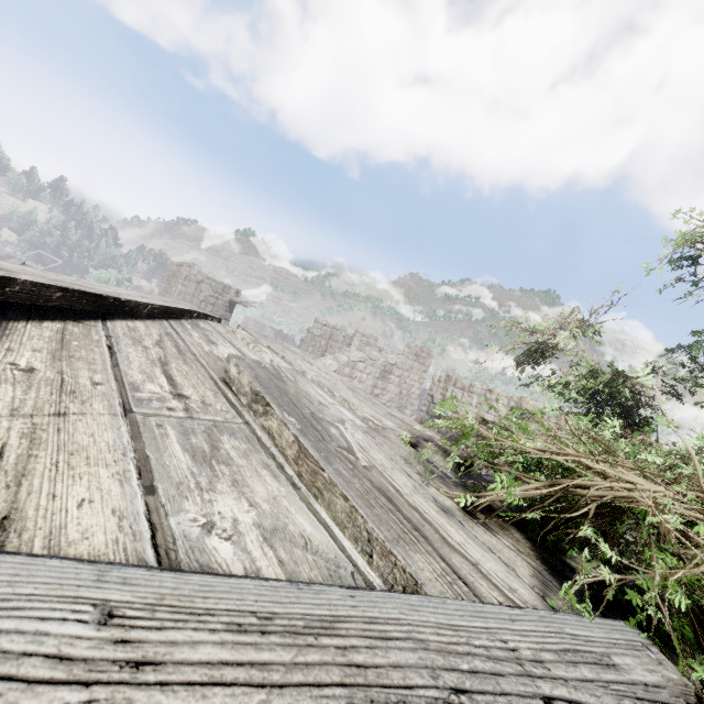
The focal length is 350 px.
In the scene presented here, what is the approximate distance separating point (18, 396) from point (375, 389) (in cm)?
1760

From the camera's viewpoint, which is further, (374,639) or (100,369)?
(100,369)

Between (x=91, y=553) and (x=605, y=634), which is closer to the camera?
(x=91, y=553)

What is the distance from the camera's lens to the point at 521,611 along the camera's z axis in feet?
3.53

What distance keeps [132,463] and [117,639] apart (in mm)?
767

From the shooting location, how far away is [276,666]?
25.6 inches

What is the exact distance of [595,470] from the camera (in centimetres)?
172

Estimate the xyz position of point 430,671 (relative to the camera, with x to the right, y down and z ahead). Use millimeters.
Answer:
(168, 684, 753)

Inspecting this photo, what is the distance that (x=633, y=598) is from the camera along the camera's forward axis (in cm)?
122

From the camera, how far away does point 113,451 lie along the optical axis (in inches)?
50.4

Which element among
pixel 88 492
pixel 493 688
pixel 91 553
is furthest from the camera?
pixel 88 492

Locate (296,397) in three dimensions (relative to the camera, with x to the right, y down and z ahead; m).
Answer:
(-0.35, 0.29, 2.20)

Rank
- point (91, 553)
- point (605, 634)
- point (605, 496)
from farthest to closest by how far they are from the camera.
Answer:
point (605, 496) > point (605, 634) > point (91, 553)

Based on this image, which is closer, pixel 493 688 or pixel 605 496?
pixel 493 688

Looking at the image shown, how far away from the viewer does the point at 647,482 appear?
5.45ft

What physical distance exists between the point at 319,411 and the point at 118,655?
5.17 feet

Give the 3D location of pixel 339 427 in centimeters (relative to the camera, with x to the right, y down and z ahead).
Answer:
(-7, 44, 203)

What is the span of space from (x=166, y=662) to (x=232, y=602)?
17cm

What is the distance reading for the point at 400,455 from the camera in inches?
86.3

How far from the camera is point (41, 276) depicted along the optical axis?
7.91 feet

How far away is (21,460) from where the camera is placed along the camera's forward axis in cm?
107

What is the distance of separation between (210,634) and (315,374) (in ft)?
10.3

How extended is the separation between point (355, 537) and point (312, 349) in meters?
25.7
